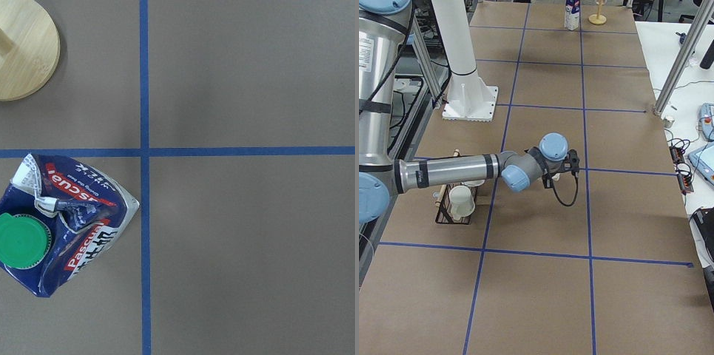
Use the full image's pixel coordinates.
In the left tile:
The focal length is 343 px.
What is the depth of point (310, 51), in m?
0.418
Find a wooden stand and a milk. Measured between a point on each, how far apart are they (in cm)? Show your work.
Wooden stand: pixel (3, 48), depth ≈ 39.0 cm
Milk: pixel (55, 222), depth ≈ 22.1 cm
Offset in the image plane ≈ 20.9 cm
Depth offset = 39.0 - 22.1 = 16.9 cm
Straight-line distance = √(offset in the image plane² + depth offset²) = √(20.9² + 16.9²) = 26.9 cm
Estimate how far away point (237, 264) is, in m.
0.405
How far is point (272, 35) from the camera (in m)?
0.418
